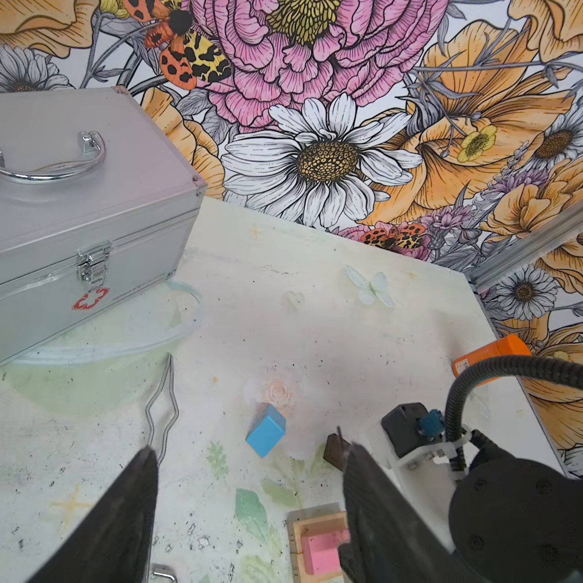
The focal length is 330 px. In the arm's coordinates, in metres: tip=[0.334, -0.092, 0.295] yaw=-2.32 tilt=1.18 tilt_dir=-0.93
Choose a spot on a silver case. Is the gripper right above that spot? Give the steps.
Silver case: pixel (0, 212)
Spot straight below the gripper: (126, 533)
Offset right in the image: about -0.144 m
Offset up in the image: about 0.165 m
Image right, in the arm's axes = (cos(yaw), sin(yaw)) = (cos(-2.32), sin(-2.32)) = (-0.681, -0.732)
Image up, in the arm's axes = (-sin(yaw), cos(yaw)) = (0.732, -0.681)
Move = offset right * image right + offset up * image up = -0.144 * (-0.681, -0.732) + 0.165 * (0.732, -0.681) = (0.219, -0.007) m
Goal = tip + move = (0.334, -0.092) + (0.219, -0.007) = (0.553, -0.099) m
Length of the move = sqrt(0.219^2 + (-0.007)^2) = 0.219 m
Lined up (within 0.02 m)? 0.219 >= 0.02, so no
